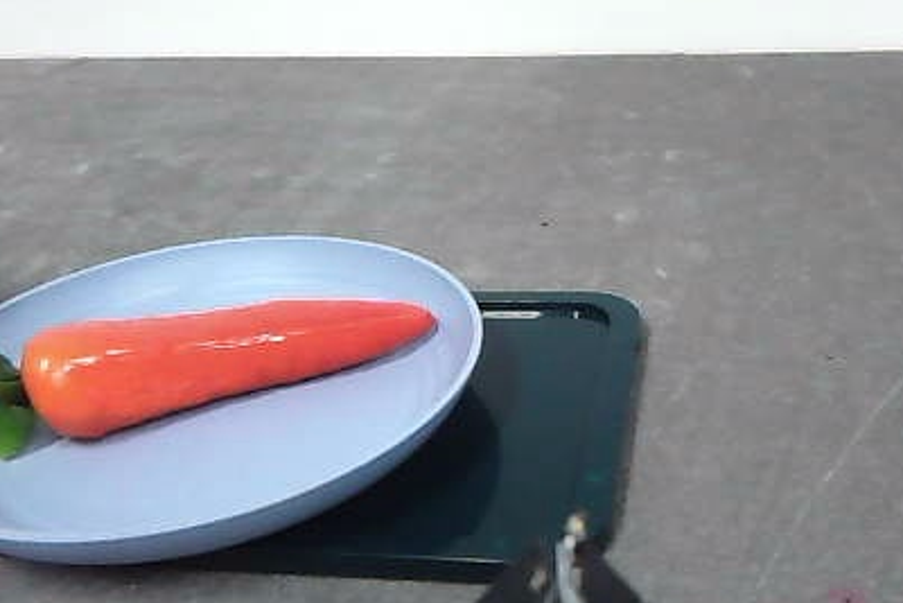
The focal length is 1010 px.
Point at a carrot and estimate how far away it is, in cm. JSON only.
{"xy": [100, 378], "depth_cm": 33.6}
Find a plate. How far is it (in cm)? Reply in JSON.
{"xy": [215, 475], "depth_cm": 33.5}
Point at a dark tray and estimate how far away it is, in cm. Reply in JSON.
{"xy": [531, 446], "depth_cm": 34.8}
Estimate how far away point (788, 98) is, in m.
0.646
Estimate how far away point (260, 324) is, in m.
0.366
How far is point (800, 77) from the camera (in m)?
0.676
